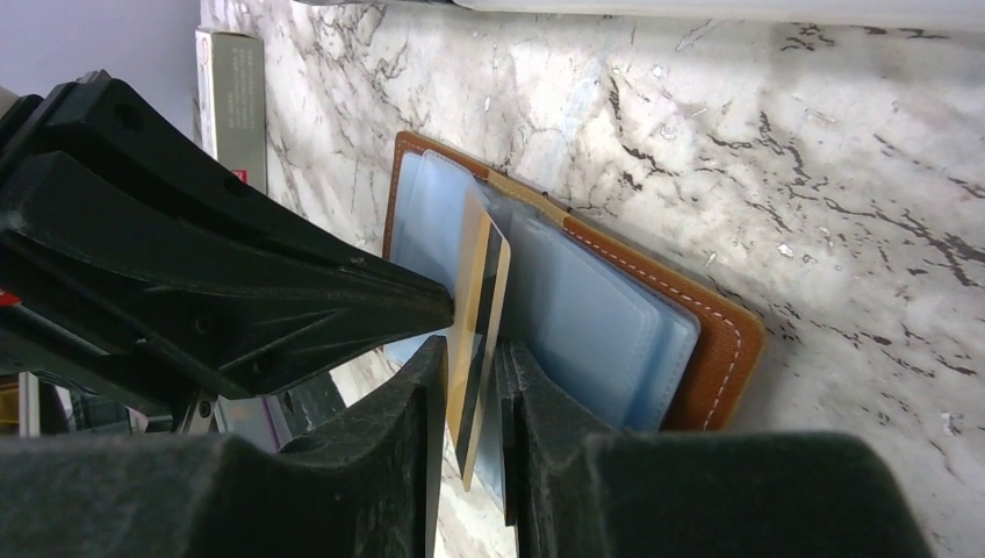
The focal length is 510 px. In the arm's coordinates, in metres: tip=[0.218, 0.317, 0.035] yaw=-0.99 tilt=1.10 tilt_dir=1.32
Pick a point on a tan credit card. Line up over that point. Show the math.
Tan credit card: at (483, 252)
Where the gripper would land: (473, 344)
Gap right in the image ≈ 0.002 m
Gap up in the image ≈ 0.027 m
Image right, in the arm's axes = (cos(yaw), sin(yaw)) = (cos(-0.99), sin(-0.99)) = (0.549, -0.836)
Image up, in the arm's axes = (-sin(yaw), cos(yaw)) = (0.836, 0.549)
Move = gap right × image right + gap up × image up = 0.002 × (0.549, -0.836) + 0.027 × (0.836, 0.549) = (0.024, 0.013) m
Target = tip + move = (0.218, 0.317) + (0.024, 0.013) = (0.242, 0.330) m
Length of the move = √(0.024² + 0.013²) = 0.027 m
Lined up already (within 0.02 m)? 0.027 ≥ 0.02, so no
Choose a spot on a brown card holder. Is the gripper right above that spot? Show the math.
Brown card holder: at (726, 355)
Where the gripper would land: (473, 344)
Gap right in the image ≈ 0.069 m
Gap up in the image ≈ 0.011 m, ignoring height (the point only appears below the landing spot because of the viewpoint)
Image right, in the arm's axes = (cos(yaw), sin(yaw)) = (cos(-0.99), sin(-0.99)) = (0.549, -0.836)
Image up, in the arm's axes = (-sin(yaw), cos(yaw)) = (0.836, 0.549)
Move = gap right × image right + gap up × image up = 0.069 × (0.549, -0.836) + 0.011 × (0.836, 0.549) = (0.047, -0.052) m
Target = tip + move = (0.218, 0.317) + (0.047, -0.052) = (0.265, 0.265) m
Length of the move = √(0.047² + (-0.052)²) = 0.070 m
Lined up (within 0.02 m)? 0.070 ≥ 0.02, so no
